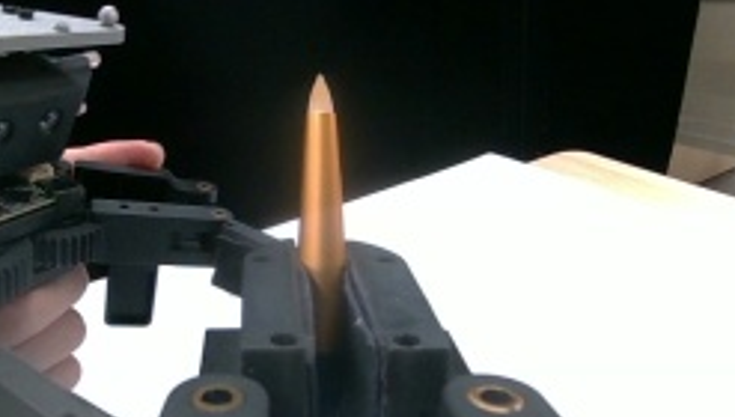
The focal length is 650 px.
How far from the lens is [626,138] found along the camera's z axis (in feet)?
4.58

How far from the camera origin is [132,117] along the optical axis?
1.10m

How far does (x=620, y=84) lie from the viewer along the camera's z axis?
1.37m

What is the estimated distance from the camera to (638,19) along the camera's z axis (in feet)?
4.30

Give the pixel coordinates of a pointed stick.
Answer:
(319, 204)

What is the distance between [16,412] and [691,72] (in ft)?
5.86

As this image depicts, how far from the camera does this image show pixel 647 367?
0.36 metres

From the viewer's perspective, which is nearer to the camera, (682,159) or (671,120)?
(671,120)

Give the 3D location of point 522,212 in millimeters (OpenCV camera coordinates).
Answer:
(121, 5, 546)

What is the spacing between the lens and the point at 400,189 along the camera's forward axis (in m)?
0.61

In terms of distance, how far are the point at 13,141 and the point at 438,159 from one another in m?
1.32

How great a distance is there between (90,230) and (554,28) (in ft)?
4.55

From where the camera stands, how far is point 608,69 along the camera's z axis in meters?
1.38

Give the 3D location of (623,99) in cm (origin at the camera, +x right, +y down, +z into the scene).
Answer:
(49.0, -20.9, 137.5)

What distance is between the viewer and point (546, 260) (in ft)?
1.56

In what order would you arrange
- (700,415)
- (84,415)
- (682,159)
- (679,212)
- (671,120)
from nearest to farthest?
1. (84,415)
2. (700,415)
3. (679,212)
4. (671,120)
5. (682,159)

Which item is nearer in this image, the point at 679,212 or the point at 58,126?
the point at 58,126

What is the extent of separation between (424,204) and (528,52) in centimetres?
101.7
